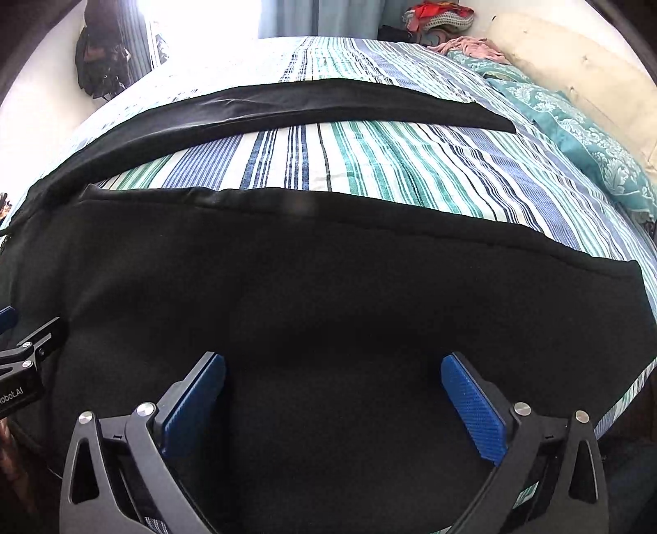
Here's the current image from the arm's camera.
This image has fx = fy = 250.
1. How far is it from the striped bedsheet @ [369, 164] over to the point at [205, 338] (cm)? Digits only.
16.4
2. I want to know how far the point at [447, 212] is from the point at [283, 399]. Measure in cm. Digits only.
14.2
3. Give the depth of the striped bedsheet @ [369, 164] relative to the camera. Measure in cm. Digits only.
17.9
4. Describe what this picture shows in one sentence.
Black gripper fingers with blue pads are positioned over a large piece of black fabric with a long strap-like part, spread on a bed with a striped sheet and teal patterned pillows.
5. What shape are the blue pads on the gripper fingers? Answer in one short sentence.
The blue pads are roughly rectangular.
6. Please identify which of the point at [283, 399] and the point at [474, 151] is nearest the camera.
point at [283, 399]
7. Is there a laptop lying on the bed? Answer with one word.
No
